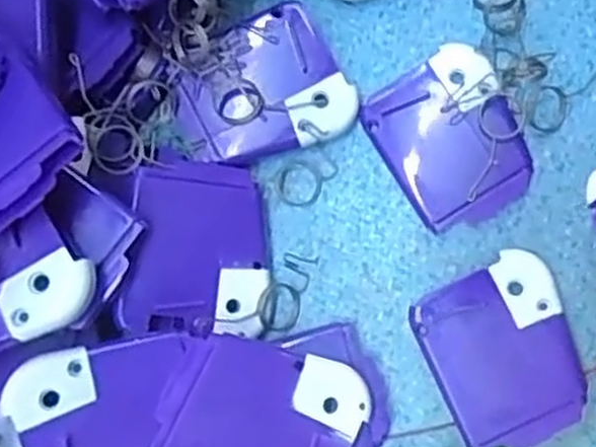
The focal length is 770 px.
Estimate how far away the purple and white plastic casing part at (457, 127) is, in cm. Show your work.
Opposite edges: (409, 72), (498, 212)
Physical size: about 6.2 cm
Size in the image = sqrt((498 - 409)^2 + (212 - 72)^2) = 166 px
Depth = focal length * physical size / size in the image = 770 * 6.2 / 166 = 28.8 cm
